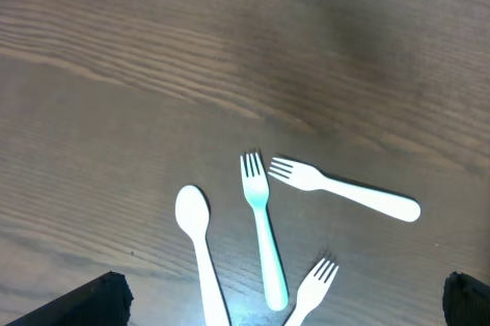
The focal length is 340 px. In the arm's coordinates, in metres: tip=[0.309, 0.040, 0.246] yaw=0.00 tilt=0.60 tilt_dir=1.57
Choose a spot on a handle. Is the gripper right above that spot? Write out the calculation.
Handle: at (276, 293)
Going straight down, the gripper lands at: (282, 240)
Error right in the picture ≈ -0.006 m
Error up in the picture ≈ -0.052 m
Picture right, in the arm's axes = (cos(yaw), sin(yaw)) = (cos(0.00), sin(0.00)) = (1.000, 0.000)
Picture up, in the arm's axes = (-sin(yaw), cos(yaw)) = (0.000, 1.000)
Move = error right × picture right + error up × picture up = -0.006 × (1.000, 0.000) + (-0.052) × (0.000, 1.000) = (-0.006, -0.052) m
Goal = tip + move = (0.309, 0.040) + (-0.006, -0.052) = (0.303, -0.012) m
Length of the move = √((-0.006)² + (-0.052)²) = 0.052 m
Lined up (within 0.02 m)? 0.052 ≥ 0.02, so no
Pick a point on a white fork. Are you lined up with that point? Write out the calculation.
White fork: at (297, 173)
Going straight down, the gripper lands at: (282, 240)
Error right in the picture ≈ 0.015 m
Error up in the picture ≈ 0.069 m
Picture right, in the arm's axes = (cos(yaw), sin(yaw)) = (cos(0.00), sin(0.00)) = (1.000, 0.000)
Picture up, in the arm's axes = (-sin(yaw), cos(yaw)) = (0.000, 1.000)
Move = error right × picture right + error up × picture up = 0.015 × (1.000, 0.000) + 0.069 × (0.000, 1.000) = (0.015, 0.069) m
Goal = tip + move = (0.309, 0.040) + (0.015, 0.069) = (0.324, 0.109) m
Length of the move = √(0.015² + 0.069²) = 0.071 m
Lined up (within 0.02 m)? 0.071 ≥ 0.02, so no
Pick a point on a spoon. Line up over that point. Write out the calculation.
Spoon: at (191, 210)
Going straight down, the gripper lands at: (282, 240)
Error right in the picture ≈ -0.095 m
Error up in the picture ≈ 0.031 m
Picture right, in the arm's axes = (cos(yaw), sin(yaw)) = (cos(0.00), sin(0.00)) = (1.000, 0.000)
Picture up, in the arm's axes = (-sin(yaw), cos(yaw)) = (0.000, 1.000)
Move = error right × picture right + error up × picture up = -0.095 × (1.000, 0.000) + 0.031 × (0.000, 1.000) = (-0.095, 0.031) m
Goal = tip + move = (0.309, 0.040) + (-0.095, 0.031) = (0.214, 0.071) m
Length of the move = √((-0.095)² + 0.031²) = 0.100 m
Lined up before the move (within 0.02 m)? 0.100 ≥ 0.02, so no
